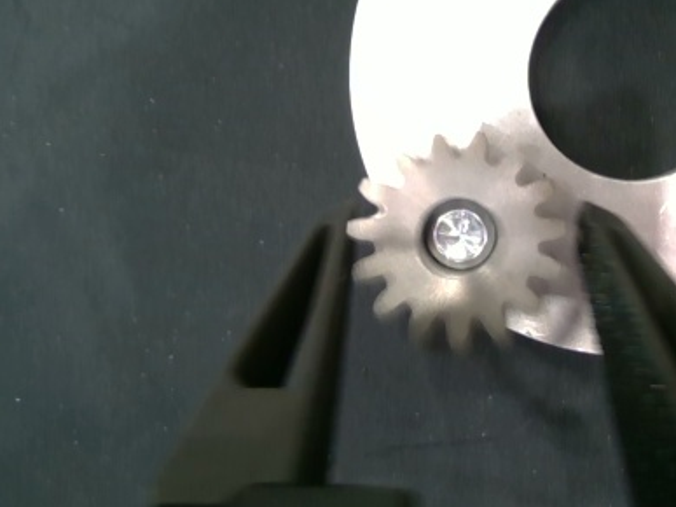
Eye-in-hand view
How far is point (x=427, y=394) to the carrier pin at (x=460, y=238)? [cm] 6.3 centimeters
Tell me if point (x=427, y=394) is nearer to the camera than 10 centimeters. Nope
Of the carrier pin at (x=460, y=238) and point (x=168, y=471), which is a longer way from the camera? The carrier pin at (x=460, y=238)
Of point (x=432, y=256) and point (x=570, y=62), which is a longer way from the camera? Point (x=570, y=62)
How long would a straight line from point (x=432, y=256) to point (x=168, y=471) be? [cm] 5.9 centimeters
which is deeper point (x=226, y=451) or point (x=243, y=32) Point (x=243, y=32)
